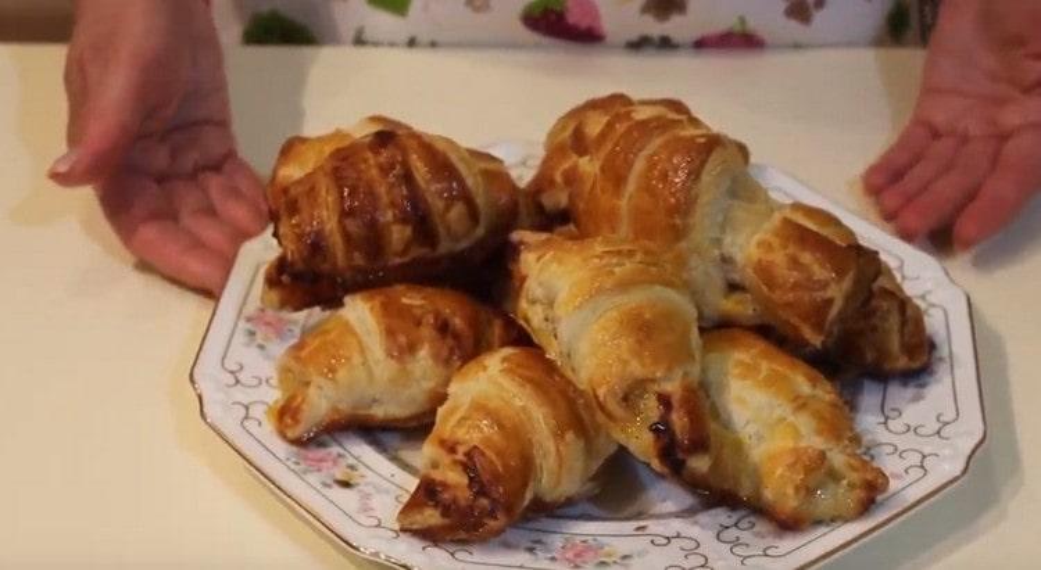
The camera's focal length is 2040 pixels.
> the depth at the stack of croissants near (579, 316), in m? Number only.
0.648
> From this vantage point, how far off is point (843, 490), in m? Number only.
0.641
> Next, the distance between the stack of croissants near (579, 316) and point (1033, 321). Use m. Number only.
0.215
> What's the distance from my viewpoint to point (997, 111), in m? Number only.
0.848
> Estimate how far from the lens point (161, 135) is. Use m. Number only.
0.835
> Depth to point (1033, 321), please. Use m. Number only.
0.772
